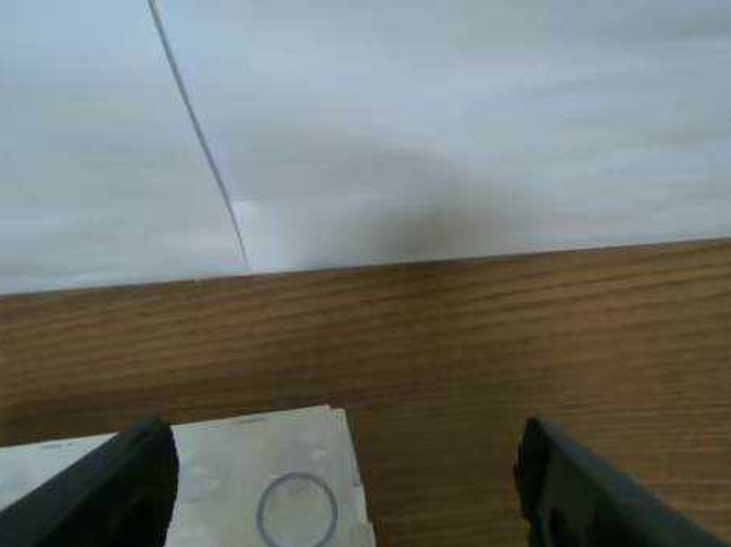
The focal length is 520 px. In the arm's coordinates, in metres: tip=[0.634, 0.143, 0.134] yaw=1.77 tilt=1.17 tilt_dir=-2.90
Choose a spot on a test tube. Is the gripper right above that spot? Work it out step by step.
Test tube: pixel (297, 511)
Where the gripper would land: (364, 527)
Gap right in the image ~ -0.019 m
Gap up in the image ~ 0.004 m
Image right, in the arm's axes = (cos(yaw), sin(yaw)) = (cos(1.77), sin(1.77)) = (-0.198, 0.980)
Image up, in the arm's axes = (-sin(yaw), cos(yaw)) = (-0.980, -0.198)
Move = gap right * image right + gap up * image up = -0.019 * (-0.198, 0.980) + 0.004 * (-0.980, -0.198) = (0.000, -0.019) m
Target = tip + move = (0.634, 0.143) + (0.000, -0.019) = (0.634, 0.124) m
Distance to move = sqrt(0.000**2 + (-0.019)**2) = 0.019 m
Lined up (within 0.02 m)? 0.019 < 0.02, so yes
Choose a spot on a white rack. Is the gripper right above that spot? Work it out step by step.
White rack: pixel (229, 465)
Where the gripper would land: (364, 527)
Gap right in the image ~ -0.040 m
Gap up in the image ~ 0.017 m
Image right, in the arm's axes = (cos(yaw), sin(yaw)) = (cos(1.77), sin(1.77)) = (-0.198, 0.980)
Image up, in the arm's axes = (-sin(yaw), cos(yaw)) = (-0.980, -0.198)
Move = gap right * image right + gap up * image up = -0.040 * (-0.198, 0.980) + 0.017 * (-0.980, -0.198) = (-0.009, -0.043) m
Target = tip + move = (0.634, 0.143) + (-0.009, -0.043) = (0.625, 0.100) m
Distance to move = sqrt((-0.009)**2 + (-0.043)**2) = 0.044 m
Lined up (within 0.02 m)? 0.044 >= 0.02, so no
